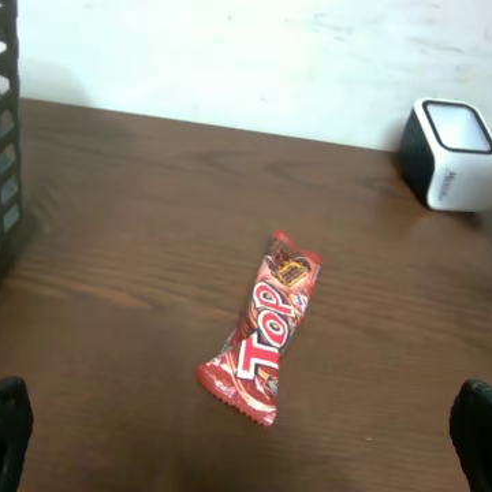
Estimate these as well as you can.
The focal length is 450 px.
the candy bar located at (263, 343) L/R: right
the candy bar located at (263, 343) depth from viewpoint (centimetres): 28.3
